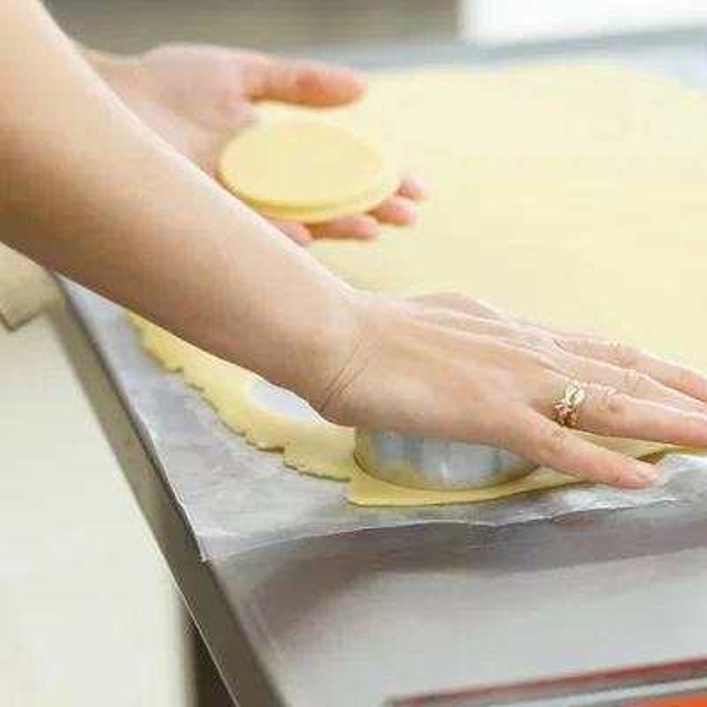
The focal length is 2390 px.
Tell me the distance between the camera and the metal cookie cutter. 39 inches
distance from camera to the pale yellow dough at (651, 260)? 47 inches
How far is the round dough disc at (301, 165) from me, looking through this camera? 47 inches
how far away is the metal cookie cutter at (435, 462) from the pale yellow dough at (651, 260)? 10 inches
